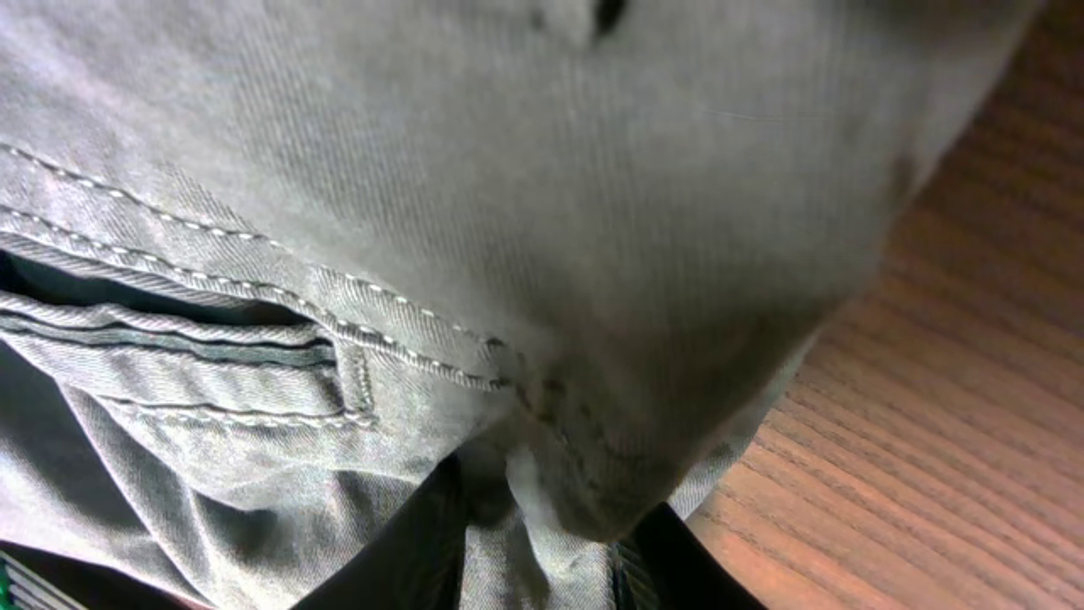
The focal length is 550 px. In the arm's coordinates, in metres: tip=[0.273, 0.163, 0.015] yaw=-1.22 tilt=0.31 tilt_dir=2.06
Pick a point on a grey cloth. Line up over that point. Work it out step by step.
Grey cloth: at (547, 200)
Where the gripper would land: (540, 492)
Gap right in the image ≈ 0.000 m
Gap up in the image ≈ 0.052 m
Image right, in the arm's axes = (cos(yaw), sin(yaw)) = (cos(-1.22), sin(-1.22)) = (0.344, -0.939)
Image up, in the arm's axes = (-sin(yaw), cos(yaw)) = (0.939, 0.344)
Move = gap right × image right + gap up × image up = 0.000 × (0.344, -0.939) + 0.052 × (0.939, 0.344) = (0.049, 0.018) m
Goal = tip + move = (0.273, 0.163) + (0.049, 0.018) = (0.322, 0.181) m
Length of the move = √(0.049² + 0.018²) = 0.052 m
Already lined up (within 0.02 m)? 0.052 ≥ 0.02, so no
